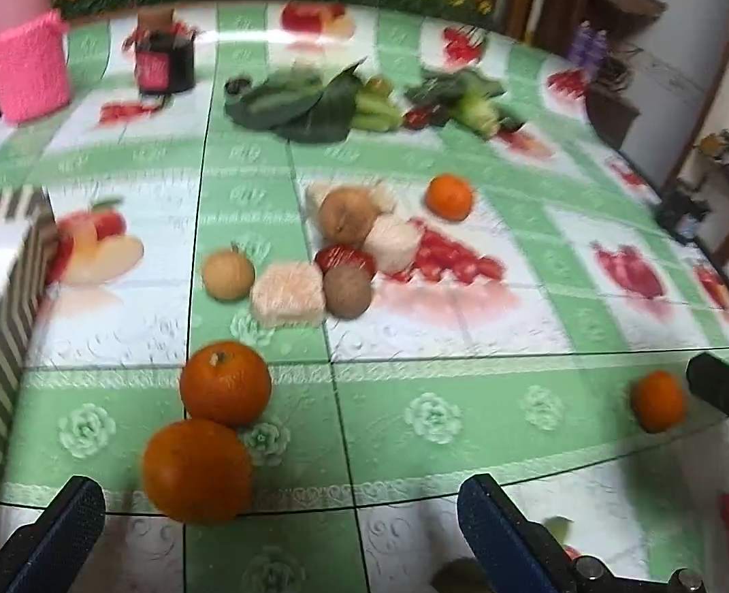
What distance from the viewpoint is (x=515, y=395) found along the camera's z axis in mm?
181

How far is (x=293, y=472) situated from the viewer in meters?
0.134

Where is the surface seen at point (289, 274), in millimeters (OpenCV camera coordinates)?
(-31, -10, 174)

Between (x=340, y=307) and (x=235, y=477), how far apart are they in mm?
88

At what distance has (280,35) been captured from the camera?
0.442 m

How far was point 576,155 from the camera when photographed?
45.4 centimetres

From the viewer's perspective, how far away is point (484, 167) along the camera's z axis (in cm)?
33.6

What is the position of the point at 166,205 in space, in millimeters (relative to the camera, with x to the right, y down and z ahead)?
(-110, -55, 218)

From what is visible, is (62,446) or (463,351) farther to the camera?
(463,351)

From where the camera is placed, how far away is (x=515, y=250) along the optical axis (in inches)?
10.19

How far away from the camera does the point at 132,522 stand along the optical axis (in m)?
0.106

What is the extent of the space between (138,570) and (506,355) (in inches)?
7.11

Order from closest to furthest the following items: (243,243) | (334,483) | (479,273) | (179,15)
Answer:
(334,483) → (243,243) → (479,273) → (179,15)

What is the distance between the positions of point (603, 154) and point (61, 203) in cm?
62.2

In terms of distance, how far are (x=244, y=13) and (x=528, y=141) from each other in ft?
1.183

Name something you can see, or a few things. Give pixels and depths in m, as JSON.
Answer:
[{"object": "tablecloth", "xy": [437, 387], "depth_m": 0.174}, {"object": "pink jar", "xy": [26, 52], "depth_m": 0.234}]

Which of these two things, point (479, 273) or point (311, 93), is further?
point (311, 93)

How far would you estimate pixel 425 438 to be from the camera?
156 millimetres
